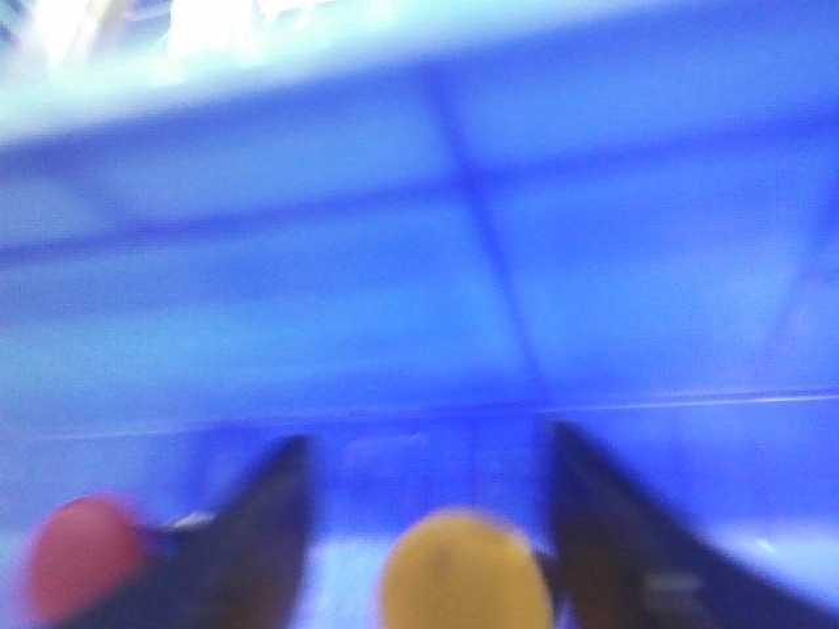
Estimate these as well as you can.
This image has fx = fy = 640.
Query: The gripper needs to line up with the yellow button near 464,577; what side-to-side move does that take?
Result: 0.7 centimetres right
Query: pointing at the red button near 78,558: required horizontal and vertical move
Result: 8.3 centimetres left and 4.1 centimetres down
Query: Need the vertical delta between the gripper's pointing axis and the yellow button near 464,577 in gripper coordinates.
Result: 2.6 centimetres down
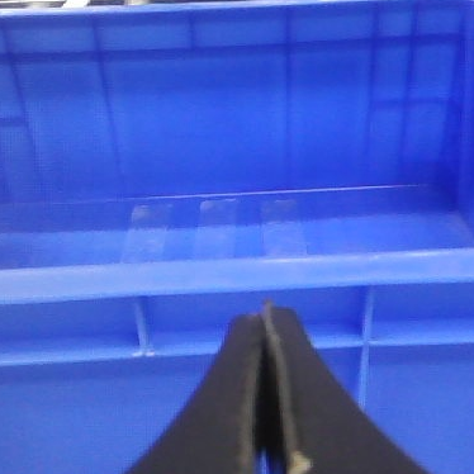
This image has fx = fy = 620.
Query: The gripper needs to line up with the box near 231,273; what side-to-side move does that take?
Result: 0.8 centimetres left
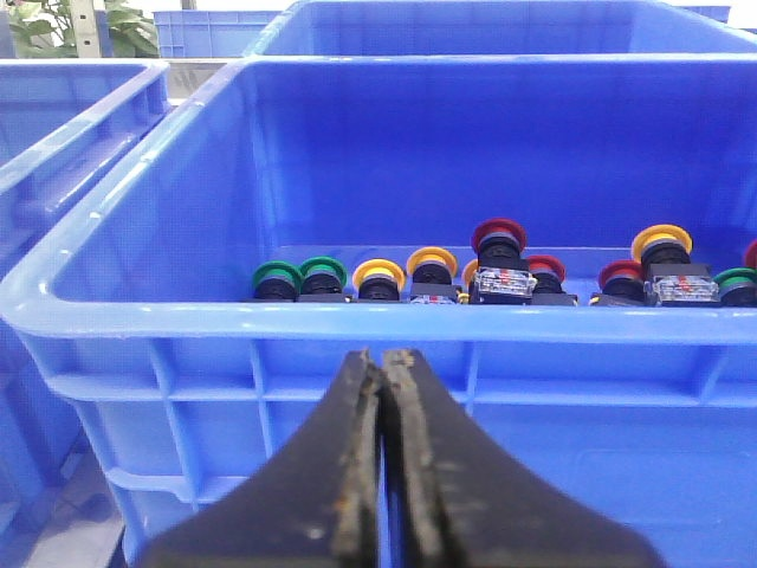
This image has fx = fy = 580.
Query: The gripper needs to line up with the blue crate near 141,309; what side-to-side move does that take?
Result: 6.8 centimetres left
